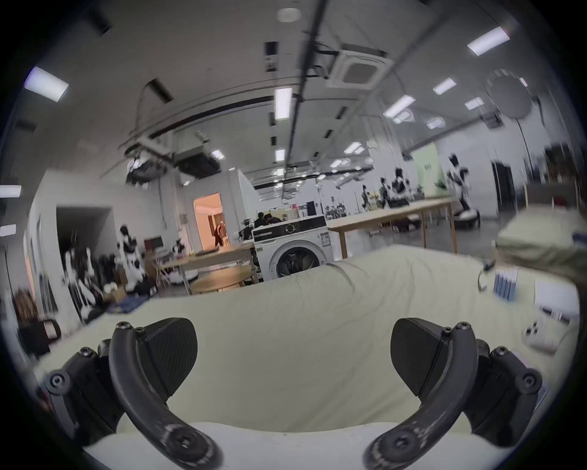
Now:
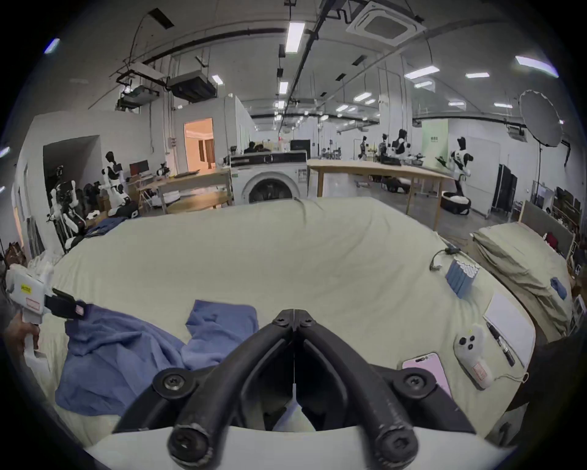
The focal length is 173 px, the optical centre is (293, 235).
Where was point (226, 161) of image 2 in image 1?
[242, 235]
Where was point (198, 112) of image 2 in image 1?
[205, 187]
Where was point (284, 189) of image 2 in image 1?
[307, 255]
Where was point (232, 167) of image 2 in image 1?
[255, 241]
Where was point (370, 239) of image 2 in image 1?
[420, 285]
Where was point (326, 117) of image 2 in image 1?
[323, 175]
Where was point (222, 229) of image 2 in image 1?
[269, 308]
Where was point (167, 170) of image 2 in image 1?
[182, 247]
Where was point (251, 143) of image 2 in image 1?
[260, 214]
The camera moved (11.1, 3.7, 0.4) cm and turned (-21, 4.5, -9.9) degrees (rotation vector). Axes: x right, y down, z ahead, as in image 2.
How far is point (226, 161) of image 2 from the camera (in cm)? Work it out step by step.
In image 1: (242, 235)
Lens distortion: too large to triangulate
Depth by eye ≈ 239.5 cm
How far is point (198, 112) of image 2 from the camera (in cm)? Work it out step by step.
In image 1: (205, 187)
Lens distortion: too large to triangulate
Depth by eye ≈ 444.2 cm
